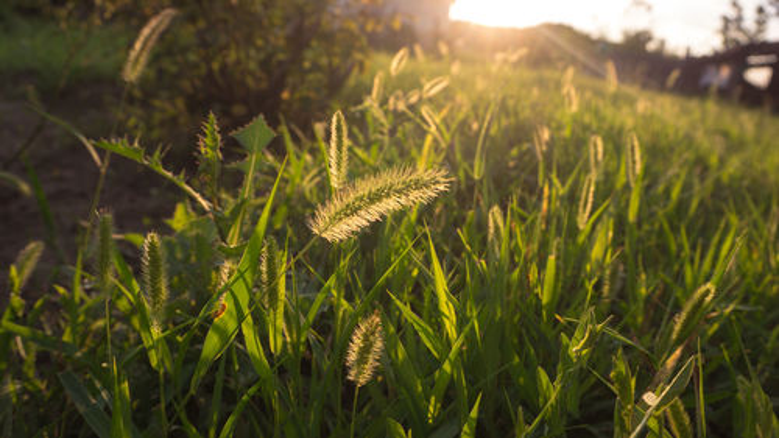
- Jaw opening for the green grass blade at 239,306 in millimeters?
- Approx. 12 mm.
- What's the distance to the green grass blade at 239,306 from the camera position in millimeters?
- Approx. 300 mm.
